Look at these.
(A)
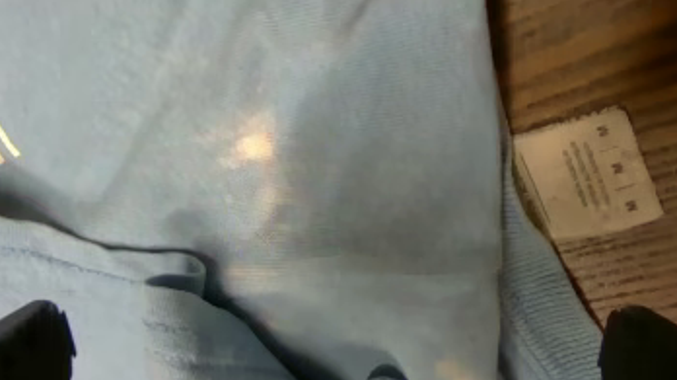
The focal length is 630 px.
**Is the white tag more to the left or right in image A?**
right

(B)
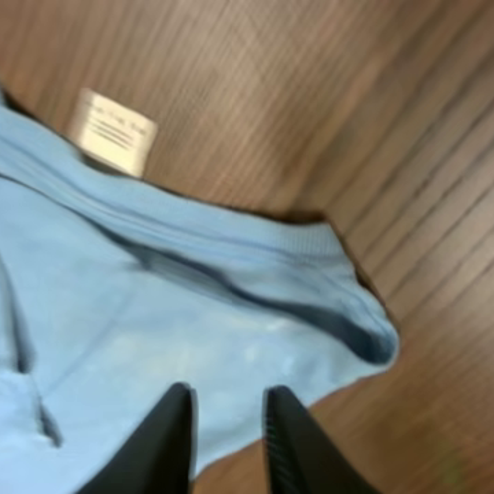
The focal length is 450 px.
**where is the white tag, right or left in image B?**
left

